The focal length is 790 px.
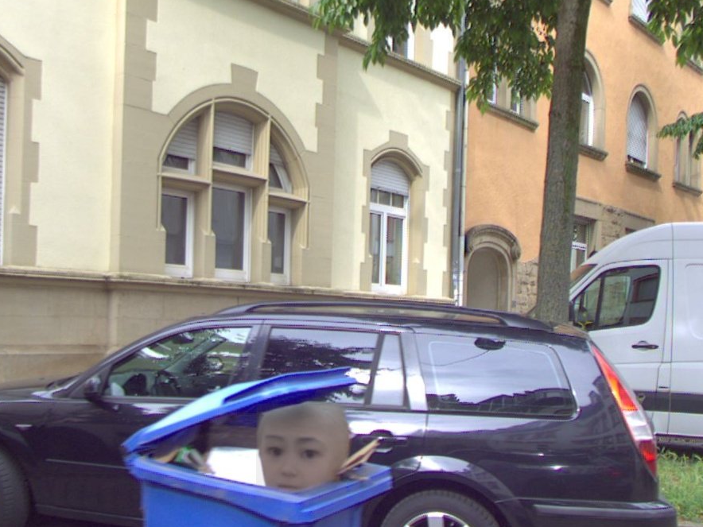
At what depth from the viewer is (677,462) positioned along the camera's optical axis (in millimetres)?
7838

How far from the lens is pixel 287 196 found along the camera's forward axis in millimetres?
10789

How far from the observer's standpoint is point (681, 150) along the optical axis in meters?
24.1

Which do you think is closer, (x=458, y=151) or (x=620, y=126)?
(x=458, y=151)

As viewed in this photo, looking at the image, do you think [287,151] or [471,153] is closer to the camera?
[287,151]

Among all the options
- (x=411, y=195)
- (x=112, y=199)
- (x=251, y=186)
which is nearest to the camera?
(x=112, y=199)

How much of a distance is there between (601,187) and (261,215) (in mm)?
11246

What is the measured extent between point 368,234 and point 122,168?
5590mm

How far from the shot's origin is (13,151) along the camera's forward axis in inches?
312

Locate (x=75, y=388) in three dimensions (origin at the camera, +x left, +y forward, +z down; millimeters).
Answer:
(1604, 4401, 696)

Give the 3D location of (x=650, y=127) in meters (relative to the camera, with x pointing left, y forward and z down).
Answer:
(-7.70, 22.19, -3.38)

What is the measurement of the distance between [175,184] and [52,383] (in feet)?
16.2

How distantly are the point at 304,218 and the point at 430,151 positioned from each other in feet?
11.6

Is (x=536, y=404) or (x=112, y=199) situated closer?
(x=536, y=404)

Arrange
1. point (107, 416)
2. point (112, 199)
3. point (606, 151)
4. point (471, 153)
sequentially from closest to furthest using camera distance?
point (107, 416) < point (112, 199) < point (471, 153) < point (606, 151)

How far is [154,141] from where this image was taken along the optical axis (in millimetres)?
9042

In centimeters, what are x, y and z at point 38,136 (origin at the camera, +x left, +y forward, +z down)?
(332, 812, -131)

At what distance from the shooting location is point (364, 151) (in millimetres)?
12387

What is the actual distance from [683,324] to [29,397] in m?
7.00

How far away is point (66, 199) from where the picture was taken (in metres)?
8.34

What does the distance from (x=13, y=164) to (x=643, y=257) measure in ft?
22.5

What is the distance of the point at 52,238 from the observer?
26.8 feet

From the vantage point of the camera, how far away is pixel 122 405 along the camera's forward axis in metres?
4.30
